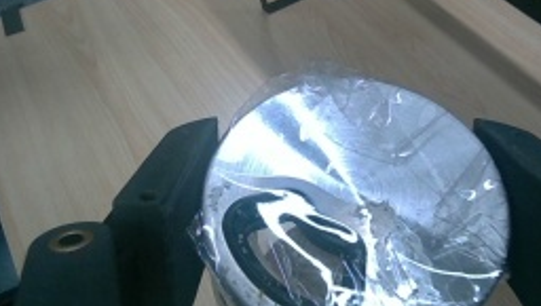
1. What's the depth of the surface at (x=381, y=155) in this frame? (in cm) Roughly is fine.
9 centimetres.
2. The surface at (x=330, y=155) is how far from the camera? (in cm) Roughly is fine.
9 centimetres.
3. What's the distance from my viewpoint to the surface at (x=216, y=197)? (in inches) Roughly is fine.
3 inches.
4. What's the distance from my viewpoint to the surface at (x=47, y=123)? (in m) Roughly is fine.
0.51 metres.
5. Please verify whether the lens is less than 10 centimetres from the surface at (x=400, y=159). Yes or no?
Yes.
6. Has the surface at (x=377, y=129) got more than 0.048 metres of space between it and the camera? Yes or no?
Yes.
